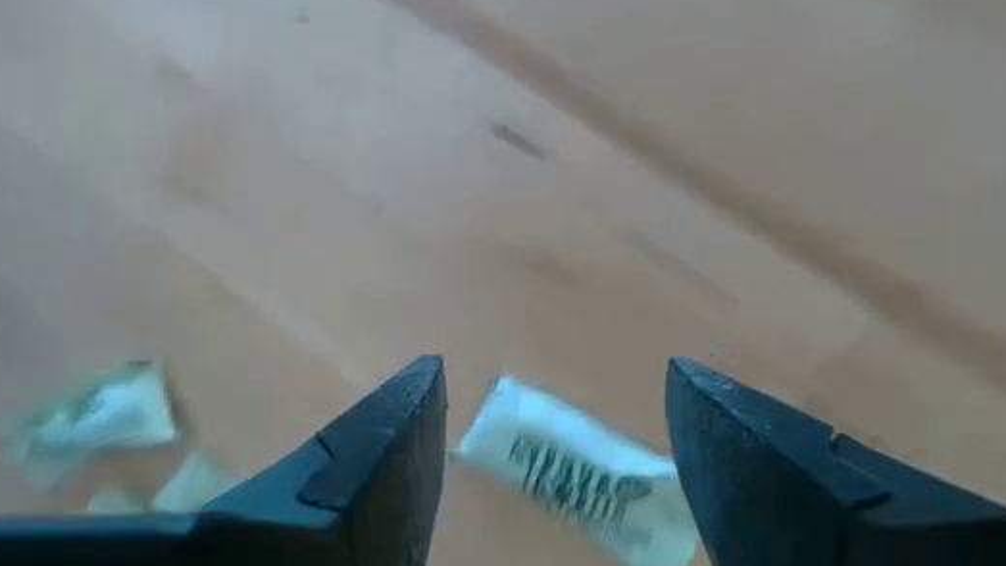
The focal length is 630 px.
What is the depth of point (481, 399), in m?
0.157
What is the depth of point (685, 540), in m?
0.144
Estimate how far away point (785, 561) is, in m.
0.070
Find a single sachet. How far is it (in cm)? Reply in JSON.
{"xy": [576, 480], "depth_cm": 14.7}
